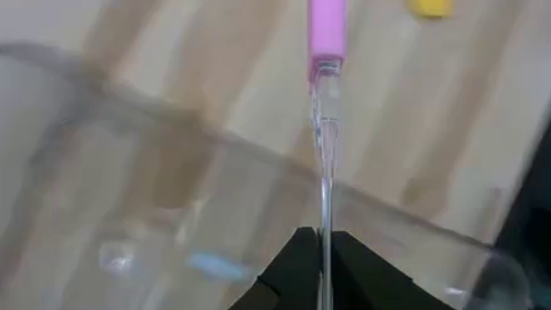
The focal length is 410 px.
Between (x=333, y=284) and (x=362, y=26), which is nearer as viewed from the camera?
(x=333, y=284)

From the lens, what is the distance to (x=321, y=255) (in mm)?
93

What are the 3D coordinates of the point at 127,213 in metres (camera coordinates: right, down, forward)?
(-0.086, 0.034, 0.235)

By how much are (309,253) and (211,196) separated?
169 millimetres

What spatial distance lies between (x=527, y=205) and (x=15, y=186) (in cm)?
37.7

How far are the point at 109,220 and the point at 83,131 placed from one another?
0.05 meters

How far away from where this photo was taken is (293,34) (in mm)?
261

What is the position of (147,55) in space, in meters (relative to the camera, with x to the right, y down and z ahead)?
(-0.072, -0.056, 0.233)

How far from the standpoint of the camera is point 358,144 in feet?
0.93

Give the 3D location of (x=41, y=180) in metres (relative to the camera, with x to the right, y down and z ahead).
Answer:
(-0.126, 0.014, 0.220)

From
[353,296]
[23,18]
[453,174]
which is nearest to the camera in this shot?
[353,296]

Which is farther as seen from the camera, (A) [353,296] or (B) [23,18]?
(B) [23,18]

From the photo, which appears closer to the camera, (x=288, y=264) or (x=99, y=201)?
(x=288, y=264)

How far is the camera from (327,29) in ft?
0.41

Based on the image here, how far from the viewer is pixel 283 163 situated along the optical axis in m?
0.27

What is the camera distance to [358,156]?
0.28 meters

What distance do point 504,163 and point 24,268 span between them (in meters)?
0.35

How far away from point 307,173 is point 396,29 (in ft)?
0.39

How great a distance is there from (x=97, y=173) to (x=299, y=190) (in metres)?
0.12

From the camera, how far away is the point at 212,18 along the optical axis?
0.24 metres

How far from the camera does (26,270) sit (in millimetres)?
220

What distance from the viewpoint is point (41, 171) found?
0.22 meters

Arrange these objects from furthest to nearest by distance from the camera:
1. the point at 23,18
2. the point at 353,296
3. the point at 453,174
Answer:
the point at 453,174 → the point at 23,18 → the point at 353,296
